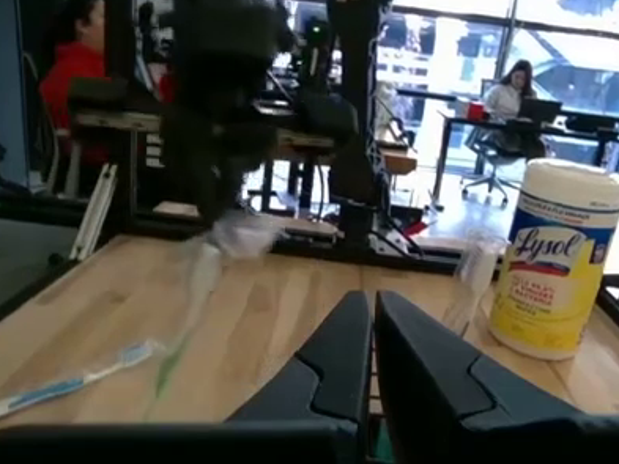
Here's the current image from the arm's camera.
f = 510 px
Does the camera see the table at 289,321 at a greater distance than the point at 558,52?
No
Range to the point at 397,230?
Approximately 0.79 m.
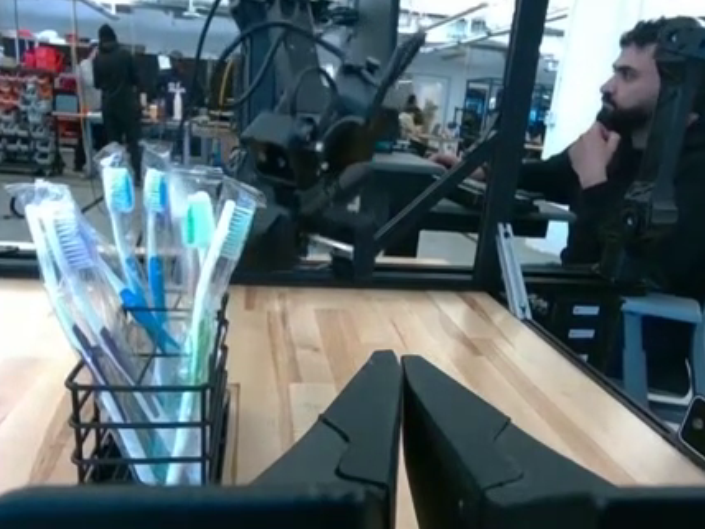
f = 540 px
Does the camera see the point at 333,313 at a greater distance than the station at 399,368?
Yes
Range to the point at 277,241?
Approximately 0.43 m.
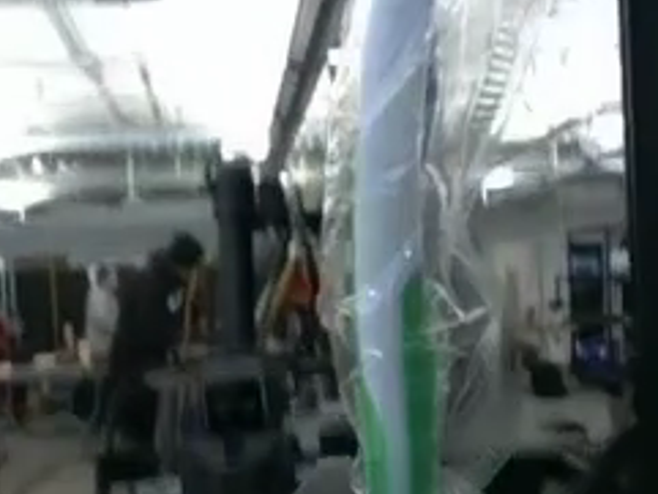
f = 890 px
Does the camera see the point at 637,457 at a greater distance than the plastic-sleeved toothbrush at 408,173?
Yes
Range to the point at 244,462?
Approximately 0.56 m.
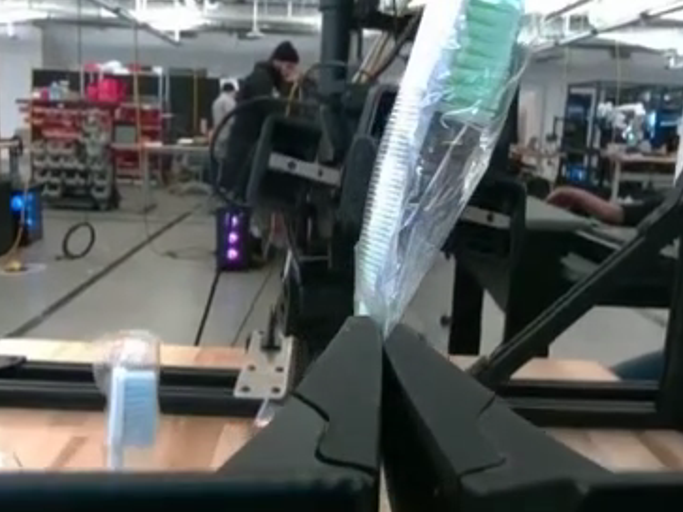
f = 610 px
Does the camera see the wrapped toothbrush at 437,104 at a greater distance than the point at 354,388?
Yes
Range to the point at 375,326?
Approximately 0.10 m.
